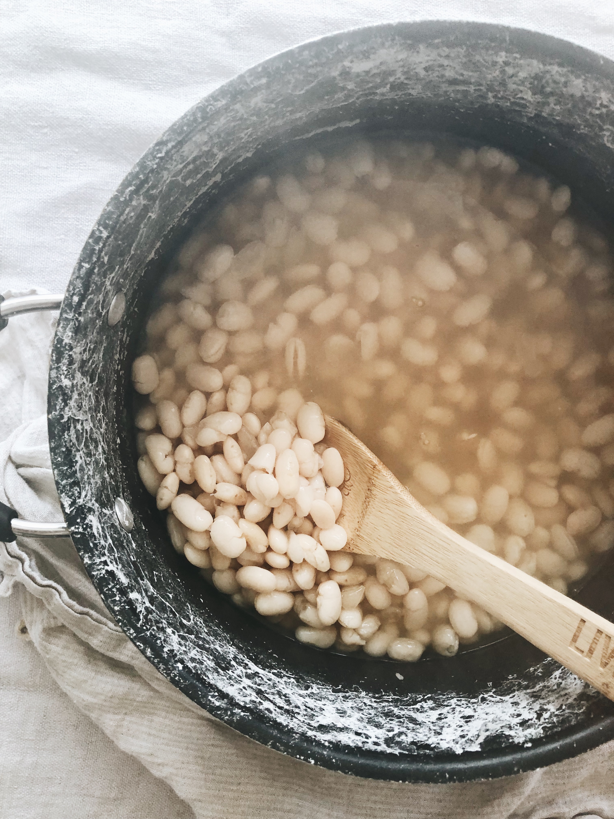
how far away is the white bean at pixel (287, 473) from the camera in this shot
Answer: 34.0 centimetres
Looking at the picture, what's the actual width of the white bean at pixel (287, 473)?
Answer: 0.8 centimetres
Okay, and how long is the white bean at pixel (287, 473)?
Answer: 1.6 centimetres
